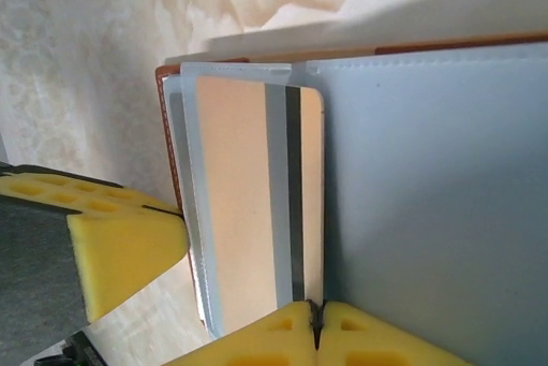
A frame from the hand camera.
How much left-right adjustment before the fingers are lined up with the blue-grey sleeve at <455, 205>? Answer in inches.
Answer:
right: 0.8 in
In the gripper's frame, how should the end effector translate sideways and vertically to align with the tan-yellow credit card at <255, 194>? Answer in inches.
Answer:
left: 0.6 in, up: 0.8 in
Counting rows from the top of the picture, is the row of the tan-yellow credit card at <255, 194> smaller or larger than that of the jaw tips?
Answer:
smaller
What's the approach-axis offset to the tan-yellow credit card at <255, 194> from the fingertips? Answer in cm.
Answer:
2.3 cm
